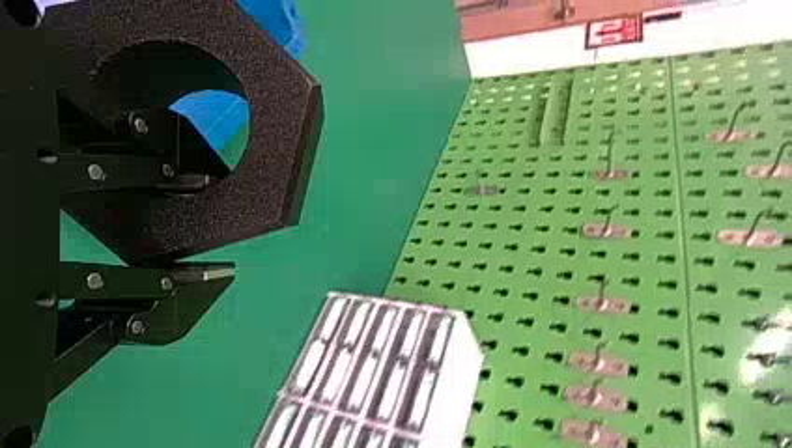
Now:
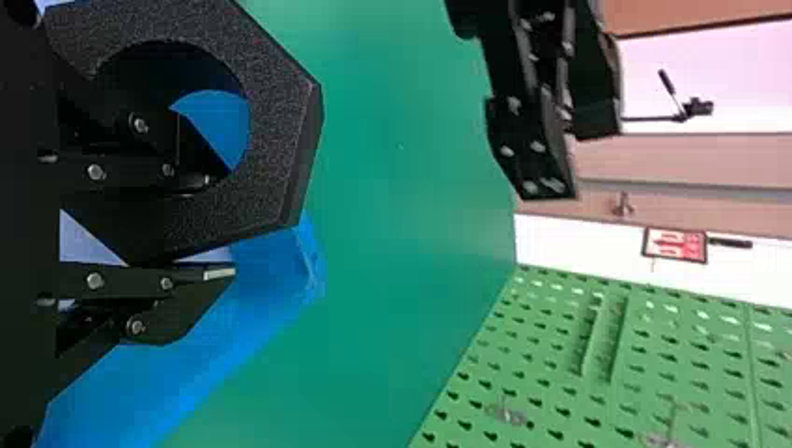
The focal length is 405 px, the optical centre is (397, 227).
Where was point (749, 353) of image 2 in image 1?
[672, 92]
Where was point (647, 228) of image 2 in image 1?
[588, 23]
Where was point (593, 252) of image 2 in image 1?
[541, 58]
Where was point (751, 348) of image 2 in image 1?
[673, 88]
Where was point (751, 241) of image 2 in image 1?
[681, 11]
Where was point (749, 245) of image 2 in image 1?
[679, 14]
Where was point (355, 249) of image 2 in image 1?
[321, 51]
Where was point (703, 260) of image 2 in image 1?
[639, 38]
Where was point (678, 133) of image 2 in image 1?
out of view
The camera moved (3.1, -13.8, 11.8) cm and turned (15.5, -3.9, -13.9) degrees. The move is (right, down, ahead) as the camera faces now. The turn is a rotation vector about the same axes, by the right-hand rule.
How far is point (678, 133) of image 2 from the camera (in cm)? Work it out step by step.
In image 1: out of view, so can't triangulate
Estimated depth: about 177.1 cm
